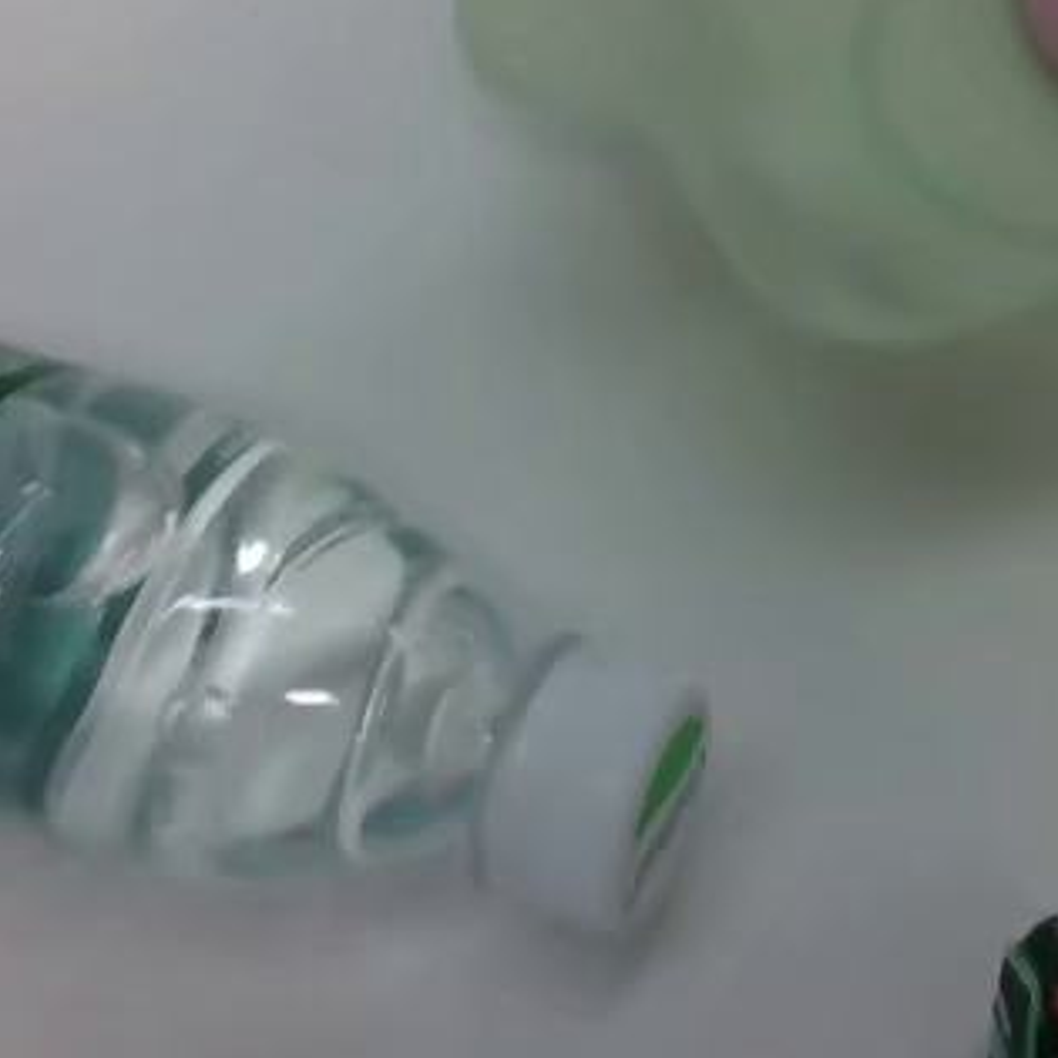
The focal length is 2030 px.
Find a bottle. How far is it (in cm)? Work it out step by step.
Position in the image: (41, 586)
Edge pixels: (57, 835), (194, 403)
Size in pixels = √((194 − 57)² + (835 − 403)²) = 453 px
True size ≈ 5.7 cm
Depth = focal length × true size / size in pixels = 2030 × 5.7 / 453 = 25.5 cm
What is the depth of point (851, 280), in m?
0.313
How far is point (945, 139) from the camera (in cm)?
34.9
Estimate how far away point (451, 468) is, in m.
0.321
